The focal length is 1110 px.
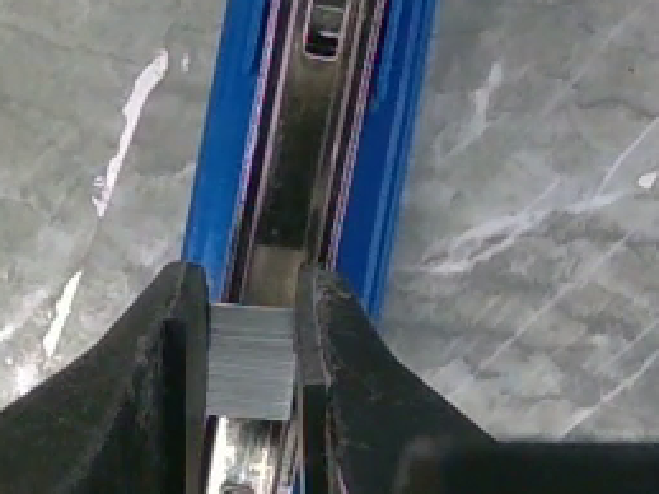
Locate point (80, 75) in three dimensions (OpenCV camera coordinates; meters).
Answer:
(-0.043, -0.029, 0.186)

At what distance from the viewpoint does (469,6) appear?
0.181 meters

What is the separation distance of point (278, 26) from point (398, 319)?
0.206ft

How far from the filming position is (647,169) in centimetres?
18.6

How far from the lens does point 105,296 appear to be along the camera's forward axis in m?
0.196

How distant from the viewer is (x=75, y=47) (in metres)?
0.185

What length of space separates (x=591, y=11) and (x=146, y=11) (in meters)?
0.074

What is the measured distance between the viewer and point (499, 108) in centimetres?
18.5

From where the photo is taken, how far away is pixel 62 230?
0.634 feet

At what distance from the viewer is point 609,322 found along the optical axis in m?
0.193

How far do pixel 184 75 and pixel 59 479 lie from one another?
11.6 centimetres

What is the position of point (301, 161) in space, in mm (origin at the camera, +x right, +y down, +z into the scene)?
(-4, -12, 158)

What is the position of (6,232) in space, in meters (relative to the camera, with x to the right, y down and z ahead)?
(-0.057, -0.003, 0.194)

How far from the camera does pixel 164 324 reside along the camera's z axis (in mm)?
118

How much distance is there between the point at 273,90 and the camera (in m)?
0.156
